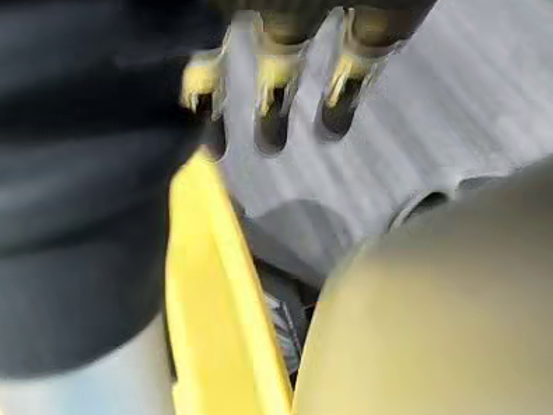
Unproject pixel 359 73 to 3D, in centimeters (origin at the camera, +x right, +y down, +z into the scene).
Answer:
(2.4, -4.0, 12.7)

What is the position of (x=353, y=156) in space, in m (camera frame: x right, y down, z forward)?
(0.117, -0.080, 0.662)

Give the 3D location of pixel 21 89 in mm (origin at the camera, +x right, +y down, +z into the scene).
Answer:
(-27, -13, 42)

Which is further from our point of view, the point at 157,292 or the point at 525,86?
the point at 525,86

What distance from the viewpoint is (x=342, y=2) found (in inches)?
2.77

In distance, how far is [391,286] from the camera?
10.7cm

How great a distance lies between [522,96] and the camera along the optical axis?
0.601 metres

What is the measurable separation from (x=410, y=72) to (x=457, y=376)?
0.651 m

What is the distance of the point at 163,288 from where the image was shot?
0.220ft

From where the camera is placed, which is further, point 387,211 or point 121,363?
point 387,211

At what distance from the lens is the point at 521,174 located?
0.132m

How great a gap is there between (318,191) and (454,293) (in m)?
0.571

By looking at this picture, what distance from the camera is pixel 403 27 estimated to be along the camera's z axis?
0.095m

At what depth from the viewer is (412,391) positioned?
9.2 cm

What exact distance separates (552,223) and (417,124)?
0.572 metres

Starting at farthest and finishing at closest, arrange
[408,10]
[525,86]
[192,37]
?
1. [525,86]
2. [408,10]
3. [192,37]

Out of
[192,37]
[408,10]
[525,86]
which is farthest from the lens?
[525,86]

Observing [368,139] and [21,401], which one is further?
[368,139]

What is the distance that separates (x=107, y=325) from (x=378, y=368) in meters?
0.064

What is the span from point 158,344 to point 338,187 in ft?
1.978

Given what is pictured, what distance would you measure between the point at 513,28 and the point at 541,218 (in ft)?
2.139

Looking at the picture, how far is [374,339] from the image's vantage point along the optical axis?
0.335 ft

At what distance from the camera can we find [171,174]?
58 mm
